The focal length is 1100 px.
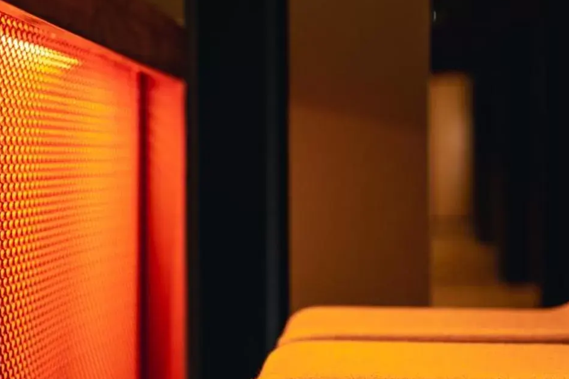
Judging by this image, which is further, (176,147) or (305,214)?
(305,214)

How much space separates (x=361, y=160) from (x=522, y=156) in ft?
25.5

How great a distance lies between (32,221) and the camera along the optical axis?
3.49ft

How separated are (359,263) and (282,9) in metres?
1.51

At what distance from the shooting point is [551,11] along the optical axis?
536 cm

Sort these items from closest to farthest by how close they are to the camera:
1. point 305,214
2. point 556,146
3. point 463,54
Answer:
point 305,214 → point 556,146 → point 463,54

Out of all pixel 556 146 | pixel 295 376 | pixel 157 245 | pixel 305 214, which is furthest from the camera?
pixel 556 146

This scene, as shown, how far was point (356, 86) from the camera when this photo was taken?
6.56 feet

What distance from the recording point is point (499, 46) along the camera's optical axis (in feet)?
37.4

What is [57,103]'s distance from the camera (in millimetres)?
1151

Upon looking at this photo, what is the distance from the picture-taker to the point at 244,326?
295 centimetres

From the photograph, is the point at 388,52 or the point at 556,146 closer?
the point at 388,52

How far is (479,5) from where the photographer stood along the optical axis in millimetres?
10517

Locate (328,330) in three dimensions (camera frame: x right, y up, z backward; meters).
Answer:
(0.06, -0.19, -1.47)

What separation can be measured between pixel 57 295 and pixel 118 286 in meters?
0.28

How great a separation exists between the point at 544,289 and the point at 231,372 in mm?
2449

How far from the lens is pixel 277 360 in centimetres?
116

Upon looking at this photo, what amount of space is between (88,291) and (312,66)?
2.83ft

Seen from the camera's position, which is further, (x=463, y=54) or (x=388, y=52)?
(x=463, y=54)

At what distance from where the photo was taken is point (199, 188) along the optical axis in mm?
3008

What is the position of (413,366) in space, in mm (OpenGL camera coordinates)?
(128, -176, -1090)

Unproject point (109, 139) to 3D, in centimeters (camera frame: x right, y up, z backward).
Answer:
(-21, 6, -138)

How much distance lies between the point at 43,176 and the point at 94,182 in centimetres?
20
